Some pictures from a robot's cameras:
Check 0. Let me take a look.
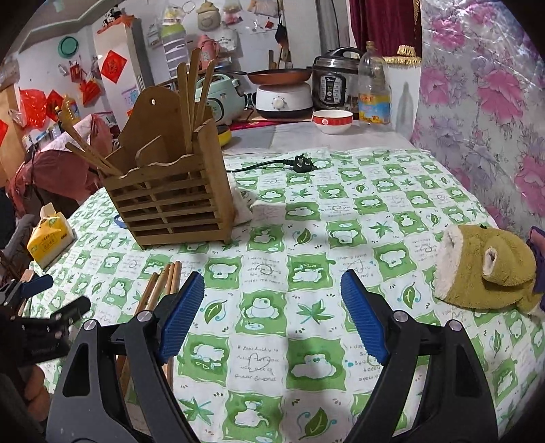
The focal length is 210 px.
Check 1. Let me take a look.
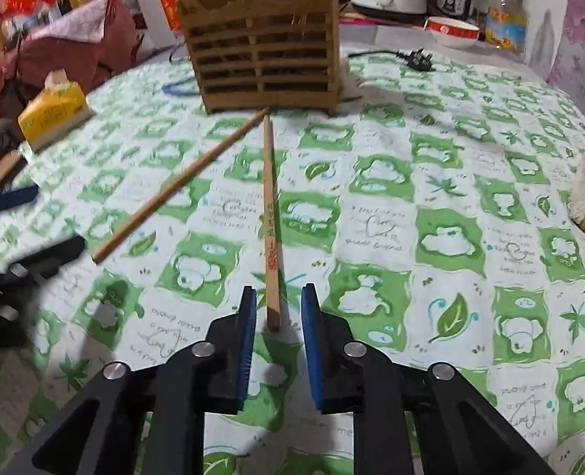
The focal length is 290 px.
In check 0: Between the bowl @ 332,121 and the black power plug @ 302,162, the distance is 24cm.
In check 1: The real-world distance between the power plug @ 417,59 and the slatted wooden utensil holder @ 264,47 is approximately 24cm.
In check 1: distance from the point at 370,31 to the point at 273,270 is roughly 67cm
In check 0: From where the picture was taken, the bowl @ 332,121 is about 51cm away.
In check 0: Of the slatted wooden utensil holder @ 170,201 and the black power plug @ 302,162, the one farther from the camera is the black power plug.
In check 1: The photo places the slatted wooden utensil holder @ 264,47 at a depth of 22cm.
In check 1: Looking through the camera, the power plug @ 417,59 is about 32cm away.
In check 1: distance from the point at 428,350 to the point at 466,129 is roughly 21cm
